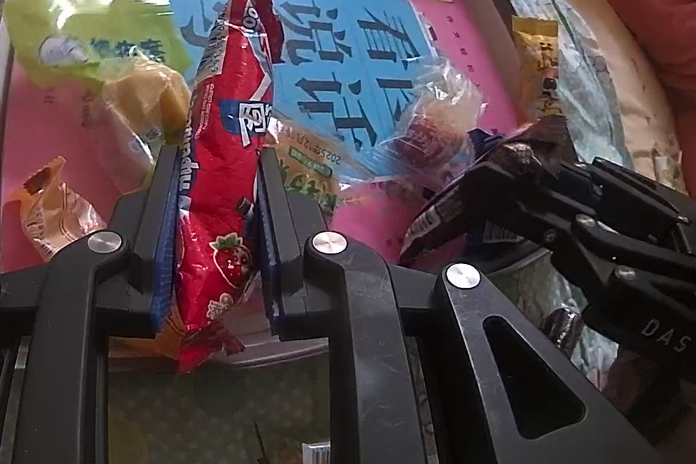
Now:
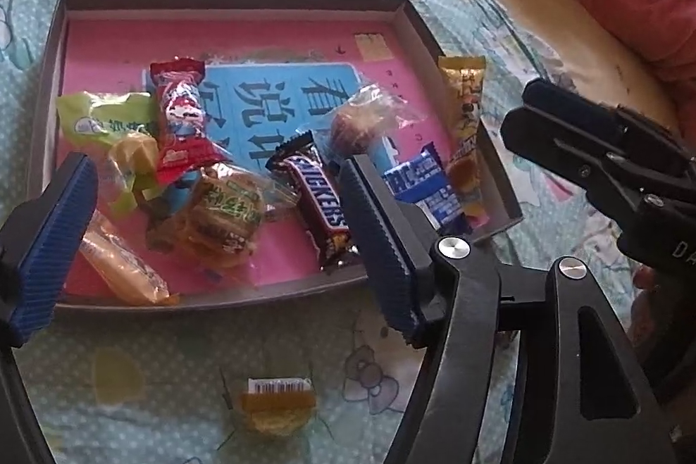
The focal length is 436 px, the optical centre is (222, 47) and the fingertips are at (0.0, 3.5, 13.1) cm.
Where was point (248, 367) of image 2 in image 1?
[291, 418]
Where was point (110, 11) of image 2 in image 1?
out of view
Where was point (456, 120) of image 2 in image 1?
[533, 98]
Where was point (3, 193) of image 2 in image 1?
out of view
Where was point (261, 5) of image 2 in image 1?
out of view
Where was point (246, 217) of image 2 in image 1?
[320, 203]
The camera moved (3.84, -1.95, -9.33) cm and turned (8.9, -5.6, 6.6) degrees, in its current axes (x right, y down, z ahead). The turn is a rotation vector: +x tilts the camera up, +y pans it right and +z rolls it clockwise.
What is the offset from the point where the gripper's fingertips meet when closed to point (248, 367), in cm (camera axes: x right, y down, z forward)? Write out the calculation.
Same point in image 1: (291, 418)
Lens distortion: too large to triangulate
Estimated depth ≈ 18.3 cm
Right of the camera ≈ 1.4 cm
Down from the camera ≈ 16.7 cm
From the fingertips = (right, down, depth) - fingertips = (1.4, 16.7, 18.3) - (0.0, 3.5, 13.1) = (1.4, 13.2, 5.2) cm
Between the fingers? no
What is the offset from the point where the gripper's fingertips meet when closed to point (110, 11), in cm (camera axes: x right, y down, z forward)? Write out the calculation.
Same point in image 1: out of view, so can't triangulate
Estimated depth ≈ 32.9 cm
Right of the camera ≈ -8.7 cm
Down from the camera ≈ -2.8 cm
From the fingertips = (right, down, depth) - fingertips = (-8.7, -2.8, 32.9) - (0.0, 3.5, 13.1) = (-8.7, -6.3, 19.8) cm
Between the fingers? no
